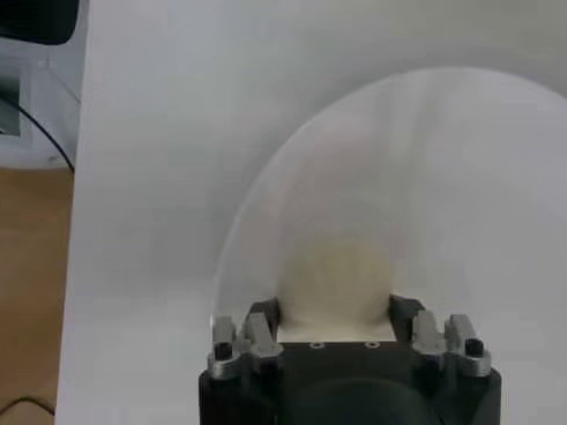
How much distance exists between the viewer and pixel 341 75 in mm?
246

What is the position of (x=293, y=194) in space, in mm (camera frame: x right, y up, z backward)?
(7, 11, -226)

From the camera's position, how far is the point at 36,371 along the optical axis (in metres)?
0.948

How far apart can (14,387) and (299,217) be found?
104.6cm

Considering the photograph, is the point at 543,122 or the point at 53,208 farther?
the point at 53,208

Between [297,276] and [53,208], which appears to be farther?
[53,208]

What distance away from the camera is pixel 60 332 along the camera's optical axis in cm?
94.9

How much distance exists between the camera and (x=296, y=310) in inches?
9.33

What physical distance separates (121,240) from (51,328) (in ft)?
2.895

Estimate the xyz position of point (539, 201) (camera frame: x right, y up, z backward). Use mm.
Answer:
(176, 8, -245)

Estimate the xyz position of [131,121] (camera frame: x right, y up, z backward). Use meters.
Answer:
(-0.091, 0.055, -0.239)

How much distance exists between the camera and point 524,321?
0.249m

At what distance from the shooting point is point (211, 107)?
0.242 metres

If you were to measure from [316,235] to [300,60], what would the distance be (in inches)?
4.40

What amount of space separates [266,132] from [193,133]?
1.75 inches

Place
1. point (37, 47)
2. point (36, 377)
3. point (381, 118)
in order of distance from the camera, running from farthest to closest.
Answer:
1. point (36, 377)
2. point (37, 47)
3. point (381, 118)

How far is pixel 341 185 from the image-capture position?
0.234 metres

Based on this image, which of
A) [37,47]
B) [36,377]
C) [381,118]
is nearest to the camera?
[381,118]

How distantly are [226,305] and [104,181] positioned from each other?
10.5 cm

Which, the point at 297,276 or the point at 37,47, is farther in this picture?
the point at 37,47

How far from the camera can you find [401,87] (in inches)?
8.69

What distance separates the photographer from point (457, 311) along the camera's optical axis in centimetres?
24.6

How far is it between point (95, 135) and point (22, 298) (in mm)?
904
